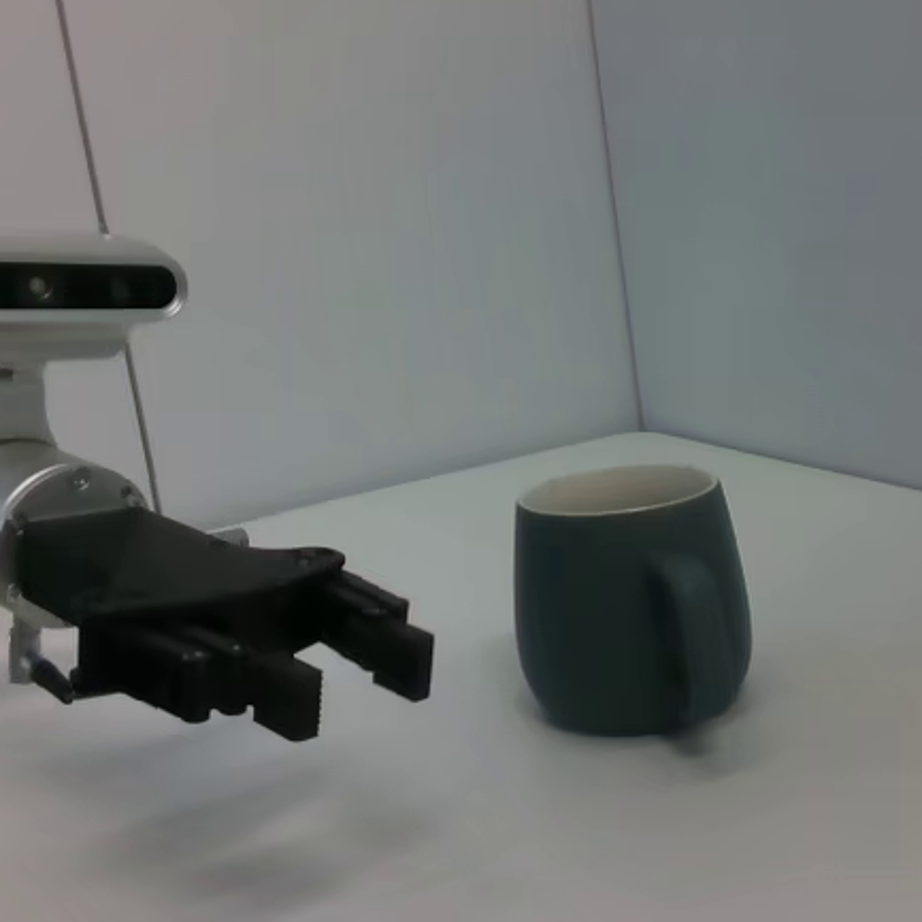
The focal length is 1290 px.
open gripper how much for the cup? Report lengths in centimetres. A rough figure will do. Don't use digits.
Nine centimetres.
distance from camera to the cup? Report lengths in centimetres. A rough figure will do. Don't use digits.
Forty-eight centimetres.
